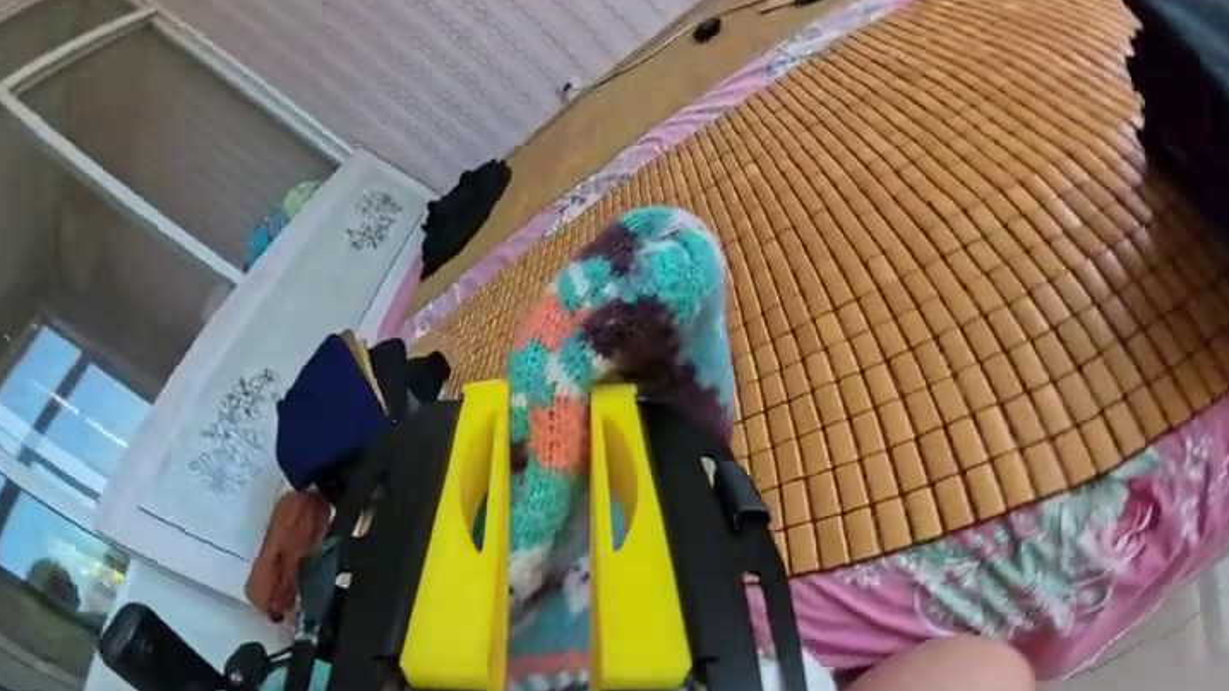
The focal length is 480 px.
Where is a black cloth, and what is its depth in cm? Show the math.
Location: (453, 220)
Edges: (422, 251), (506, 167)
Apparent size = √((506 - 422)² + (251 - 167)²) = 119 px
True size ≈ 44.5 cm
Distance = focal length · true size / apparent size = 480 · 44.5 / 119 = 179.5 cm
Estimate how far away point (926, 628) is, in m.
0.245
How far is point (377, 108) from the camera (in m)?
1.855
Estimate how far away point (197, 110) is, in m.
1.727
